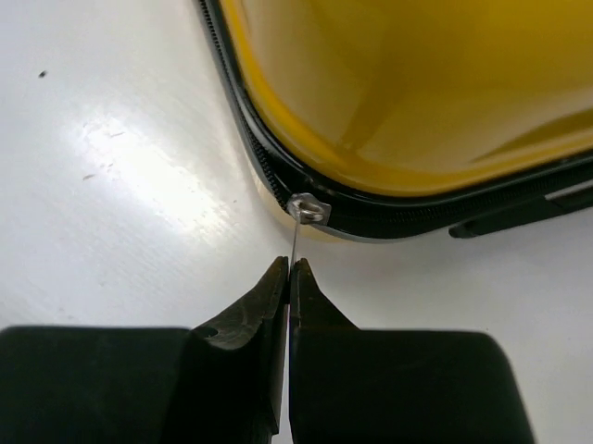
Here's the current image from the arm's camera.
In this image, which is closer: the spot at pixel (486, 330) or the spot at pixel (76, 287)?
spot at pixel (76, 287)
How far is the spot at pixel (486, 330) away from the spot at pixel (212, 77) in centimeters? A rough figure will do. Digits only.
28
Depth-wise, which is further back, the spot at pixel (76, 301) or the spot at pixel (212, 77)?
spot at pixel (212, 77)
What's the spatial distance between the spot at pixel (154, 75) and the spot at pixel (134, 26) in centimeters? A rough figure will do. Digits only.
4
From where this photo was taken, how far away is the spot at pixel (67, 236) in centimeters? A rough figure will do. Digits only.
24
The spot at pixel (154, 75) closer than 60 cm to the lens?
yep
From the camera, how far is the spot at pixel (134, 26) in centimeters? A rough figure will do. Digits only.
27
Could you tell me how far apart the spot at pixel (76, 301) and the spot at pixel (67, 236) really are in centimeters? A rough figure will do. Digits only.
4
